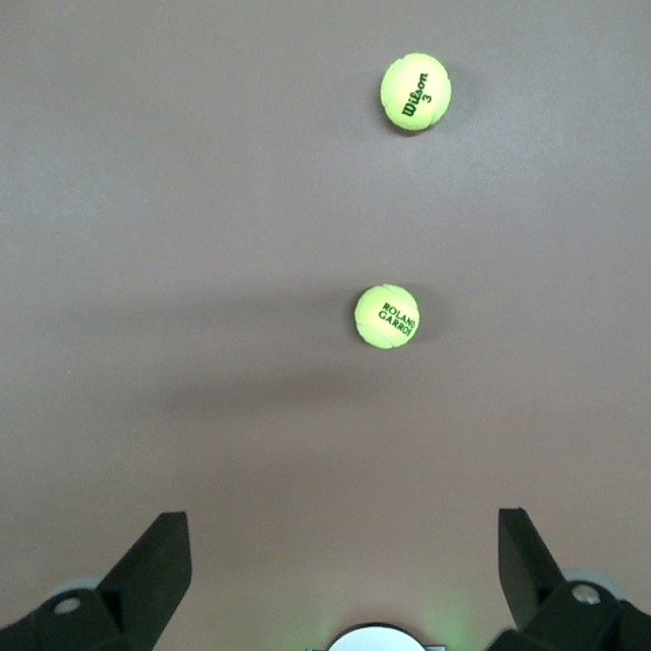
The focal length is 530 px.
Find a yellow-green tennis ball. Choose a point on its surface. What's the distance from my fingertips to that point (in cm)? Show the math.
Where the fingertips would meet: at (344, 518), depth ~ 16.4 cm
Yellow-green tennis ball: at (417, 84), depth ~ 48.6 cm
Ahead = object depth - fingertip depth = 48.6 - 16.4 = 32.2 cm
Right of the fingertips ~ 4.6 cm
Down from the fingertips ~ -28.6 cm
Straight-line distance = sqrt(ahead**2 + right**2 + down**2) = sqrt(32.2**2 + 4.6**2 + (-28.6)**2) = 43.3 cm
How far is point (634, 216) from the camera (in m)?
0.570
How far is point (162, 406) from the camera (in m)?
0.629
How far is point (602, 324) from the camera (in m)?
0.598
